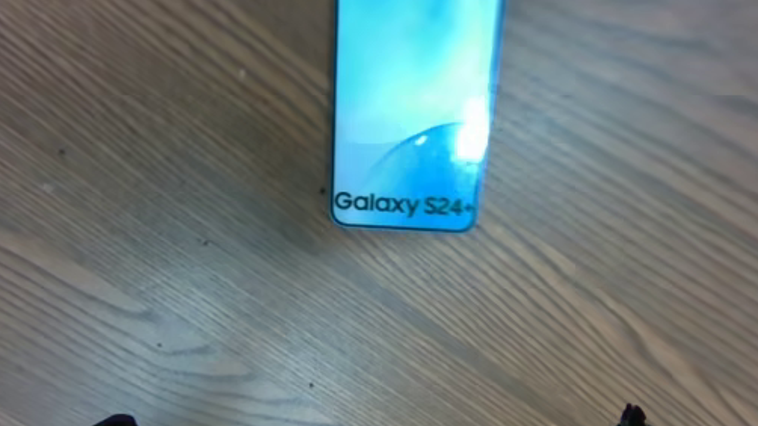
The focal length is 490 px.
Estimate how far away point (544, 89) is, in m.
0.238
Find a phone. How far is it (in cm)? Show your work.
Position in the image: (417, 44)
Endpoints: (333, 110), (490, 115)
Size in the image = √((490 - 333)² + (115 - 110)²) = 157 px
True size ≈ 7.4 cm
Distance = focal length × true size / size in the image = 490 × 7.4 / 157 = 23.1 cm
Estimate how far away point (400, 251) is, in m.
0.267
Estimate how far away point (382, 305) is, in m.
0.279
